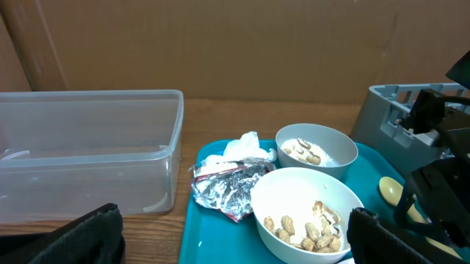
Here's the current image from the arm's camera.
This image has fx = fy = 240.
(1) Does the TCP fall short of the foil after 0.077 m along its heading?
Solution: Yep
(2) Does the TCP fall short of the yellow spoon after 0.3 m along its heading?
Solution: Nope
(3) Which side would I find the foil on relative to my fingers, left or right?
Solution: Horizontally, the foil is offset from the gripper to the left.
